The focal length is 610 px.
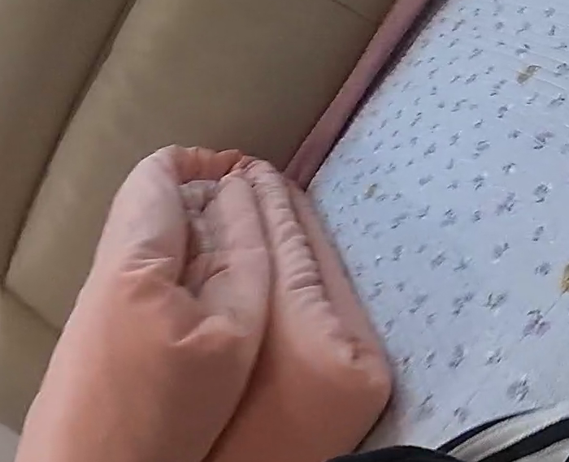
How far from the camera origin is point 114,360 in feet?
1.23

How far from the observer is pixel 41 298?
0.95 metres

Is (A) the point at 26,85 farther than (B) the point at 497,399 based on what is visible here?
Yes

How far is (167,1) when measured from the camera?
2.604ft

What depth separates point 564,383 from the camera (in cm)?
25.0

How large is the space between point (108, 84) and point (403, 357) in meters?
0.64

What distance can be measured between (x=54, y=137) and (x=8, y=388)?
1.479 ft

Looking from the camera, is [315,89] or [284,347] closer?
[284,347]

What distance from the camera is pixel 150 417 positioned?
37.2 cm

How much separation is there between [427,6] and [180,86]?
0.35 m

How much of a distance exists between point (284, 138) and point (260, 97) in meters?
0.07

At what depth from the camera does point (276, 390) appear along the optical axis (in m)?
0.37

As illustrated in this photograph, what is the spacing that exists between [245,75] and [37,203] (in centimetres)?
39.4

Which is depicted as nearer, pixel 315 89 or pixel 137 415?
pixel 137 415

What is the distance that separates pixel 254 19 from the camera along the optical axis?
78.5cm

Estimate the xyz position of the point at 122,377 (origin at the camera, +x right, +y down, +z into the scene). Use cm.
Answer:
(-10.6, 9.2, 37.2)

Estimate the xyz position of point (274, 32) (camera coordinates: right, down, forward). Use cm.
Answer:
(-1.5, -27.1, 78.7)

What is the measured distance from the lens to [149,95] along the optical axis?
0.83 m

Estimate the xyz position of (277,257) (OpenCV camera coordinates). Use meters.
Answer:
(-0.005, 0.021, 0.477)

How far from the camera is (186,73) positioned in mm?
814

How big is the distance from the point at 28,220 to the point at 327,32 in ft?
1.80
